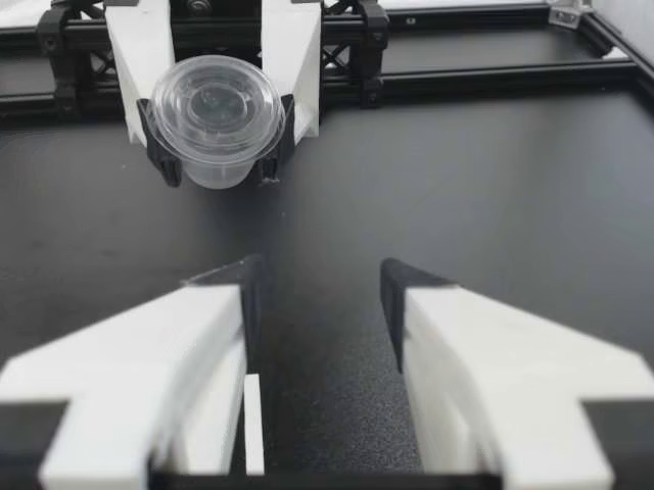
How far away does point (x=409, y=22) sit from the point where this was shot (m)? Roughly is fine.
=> 0.65m.
